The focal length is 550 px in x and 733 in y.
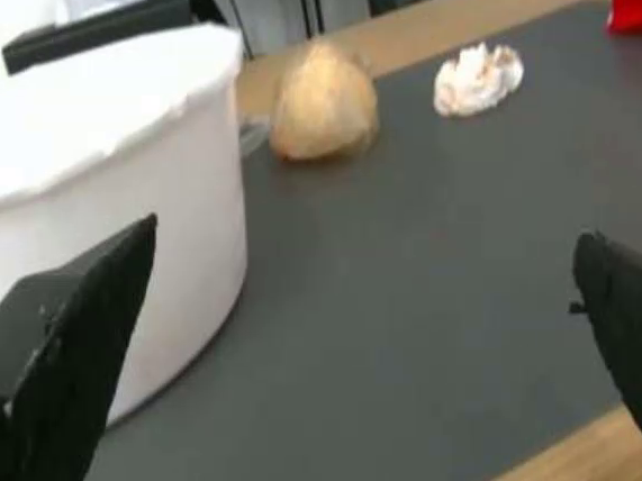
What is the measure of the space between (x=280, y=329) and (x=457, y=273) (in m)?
0.084

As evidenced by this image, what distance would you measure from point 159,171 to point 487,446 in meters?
0.135

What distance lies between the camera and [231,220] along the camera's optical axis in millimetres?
253

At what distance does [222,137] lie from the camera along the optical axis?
234 mm

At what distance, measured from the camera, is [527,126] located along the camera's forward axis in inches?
14.30

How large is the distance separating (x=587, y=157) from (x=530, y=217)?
0.065 metres

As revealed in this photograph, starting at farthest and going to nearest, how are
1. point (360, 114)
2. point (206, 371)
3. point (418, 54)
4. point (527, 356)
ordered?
point (418, 54) → point (360, 114) → point (206, 371) → point (527, 356)

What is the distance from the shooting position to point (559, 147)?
32.8cm

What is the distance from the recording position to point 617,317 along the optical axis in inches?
4.20

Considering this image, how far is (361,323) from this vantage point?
242 millimetres

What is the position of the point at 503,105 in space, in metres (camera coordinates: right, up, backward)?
(0.134, 0.075, -0.401)

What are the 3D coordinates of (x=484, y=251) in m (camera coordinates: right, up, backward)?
(0.078, -0.004, -0.262)

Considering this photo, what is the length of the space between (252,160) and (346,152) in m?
0.086

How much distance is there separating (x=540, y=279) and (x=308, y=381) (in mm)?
106

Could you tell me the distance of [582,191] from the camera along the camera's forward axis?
284mm

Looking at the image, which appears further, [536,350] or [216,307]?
[216,307]

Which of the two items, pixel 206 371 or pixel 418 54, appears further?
pixel 418 54

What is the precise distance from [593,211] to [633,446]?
0.120 meters

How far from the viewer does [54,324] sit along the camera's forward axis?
88 millimetres

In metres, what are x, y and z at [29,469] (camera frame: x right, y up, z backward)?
(-0.043, -0.025, -0.080)

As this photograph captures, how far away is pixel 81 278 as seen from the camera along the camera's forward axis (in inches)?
3.86

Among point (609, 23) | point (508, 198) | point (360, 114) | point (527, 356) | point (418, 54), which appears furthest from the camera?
point (418, 54)
